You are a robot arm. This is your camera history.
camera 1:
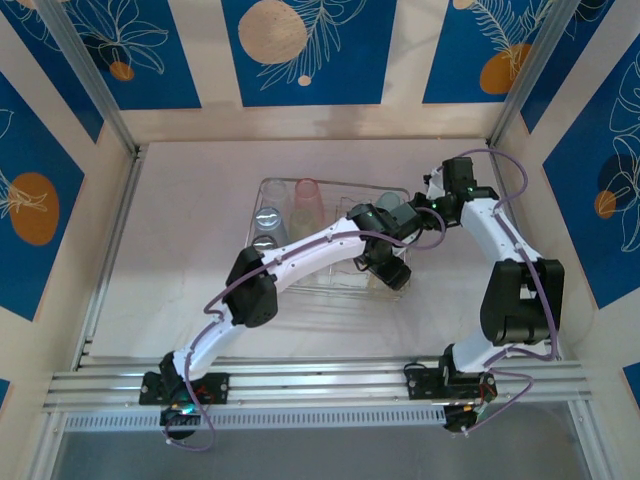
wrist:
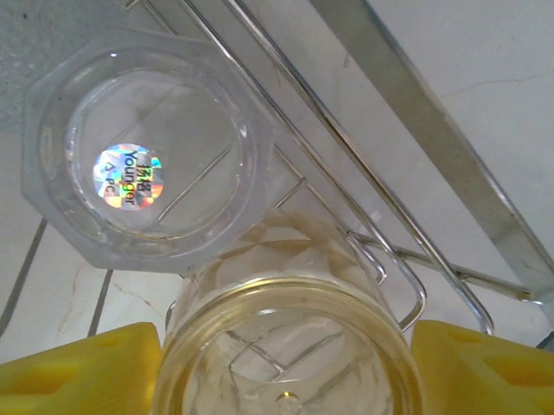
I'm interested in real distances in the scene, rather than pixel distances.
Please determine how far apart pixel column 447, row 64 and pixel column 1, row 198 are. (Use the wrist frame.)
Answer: 21.0 centimetres
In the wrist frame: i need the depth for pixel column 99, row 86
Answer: 14.7 centimetres
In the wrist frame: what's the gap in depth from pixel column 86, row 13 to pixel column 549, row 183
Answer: 4.6 centimetres
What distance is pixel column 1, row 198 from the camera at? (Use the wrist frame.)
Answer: 15.2 centimetres
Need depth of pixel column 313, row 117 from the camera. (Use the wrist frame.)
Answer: 16.2 centimetres
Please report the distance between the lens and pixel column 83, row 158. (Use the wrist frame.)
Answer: 15.1 centimetres
